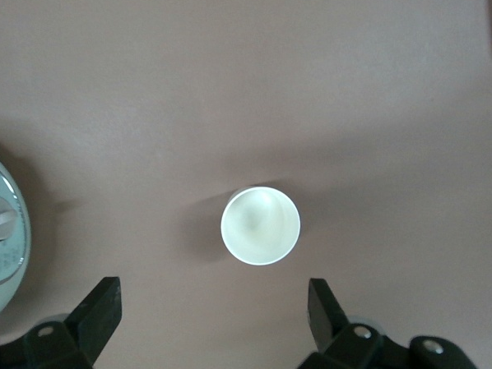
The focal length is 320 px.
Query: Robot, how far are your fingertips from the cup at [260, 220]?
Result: 9 in away.
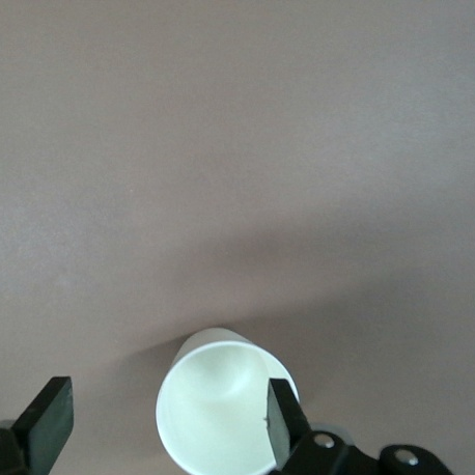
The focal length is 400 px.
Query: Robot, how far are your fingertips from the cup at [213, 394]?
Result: 5 in away.
